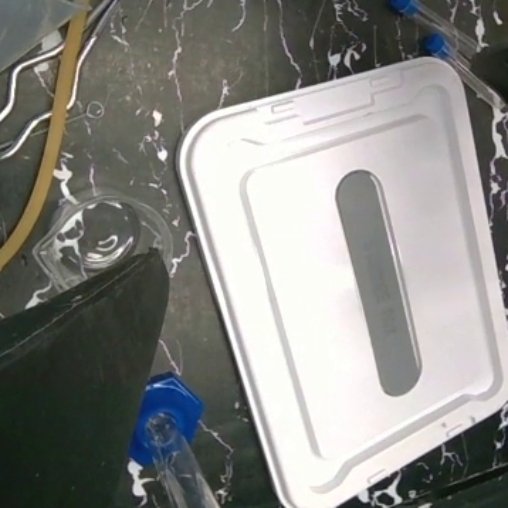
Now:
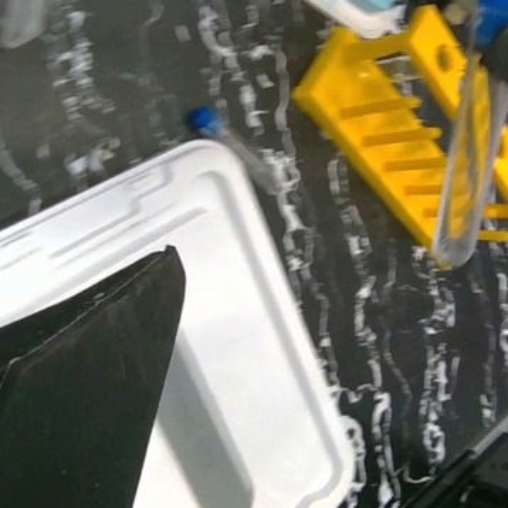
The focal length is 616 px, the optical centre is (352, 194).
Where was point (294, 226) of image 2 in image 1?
[499, 154]
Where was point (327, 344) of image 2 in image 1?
out of view
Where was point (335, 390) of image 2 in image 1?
out of view
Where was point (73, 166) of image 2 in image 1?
[331, 59]
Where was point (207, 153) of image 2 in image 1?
[437, 69]
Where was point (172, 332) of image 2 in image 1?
moved
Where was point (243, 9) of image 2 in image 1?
out of view
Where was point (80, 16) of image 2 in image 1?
out of view
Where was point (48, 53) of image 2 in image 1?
out of view
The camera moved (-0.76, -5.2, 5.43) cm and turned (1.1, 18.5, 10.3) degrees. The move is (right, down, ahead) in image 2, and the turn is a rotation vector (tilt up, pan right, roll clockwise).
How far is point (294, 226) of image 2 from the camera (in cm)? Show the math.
Same point in image 1: (499, 154)
Lens distortion: small
Corrected for the turn = (499, 154) rotated by (-1.1, -18.5, -10.3) degrees = (290, 159)
Shift in y = 159 - 226 = -67 px
Pixels from centre = 159 - 194 = -35 px
Depth = (focal length × move down - pixels from centre × move ahead) / shift = (616 × (-5.2) - (-35) × 5.43) / (-67) = (-3203.2 - (-190.05)) / (-67) = -3013.15 / (-67) = 45.0 cm
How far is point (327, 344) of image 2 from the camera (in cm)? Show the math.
Same point in image 1: out of view, so can't triangulate
Depth by eye ≈ 47.1 cm
